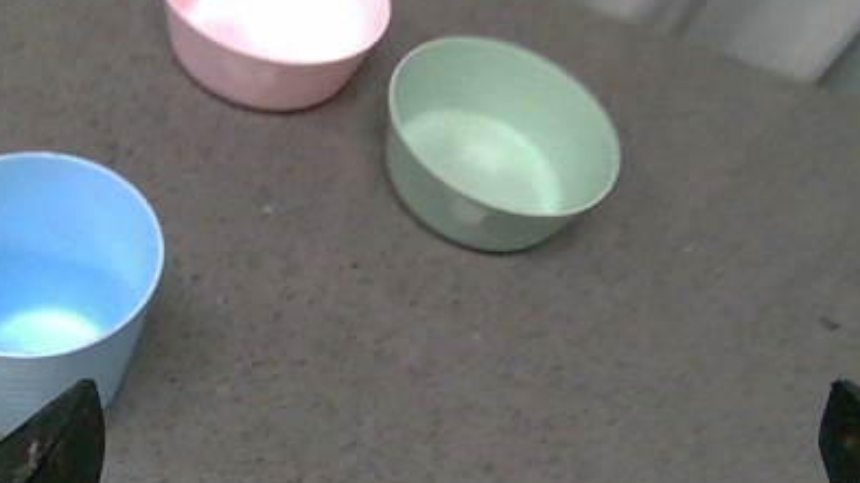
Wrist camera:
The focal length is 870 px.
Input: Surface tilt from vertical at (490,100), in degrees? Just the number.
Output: 24
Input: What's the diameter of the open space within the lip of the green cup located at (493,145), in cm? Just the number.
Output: 11
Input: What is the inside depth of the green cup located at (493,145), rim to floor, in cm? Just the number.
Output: 4
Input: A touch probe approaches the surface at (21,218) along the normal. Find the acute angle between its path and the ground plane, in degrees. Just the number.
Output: 7
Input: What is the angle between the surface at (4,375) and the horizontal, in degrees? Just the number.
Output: 83
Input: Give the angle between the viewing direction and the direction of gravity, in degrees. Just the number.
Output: 43
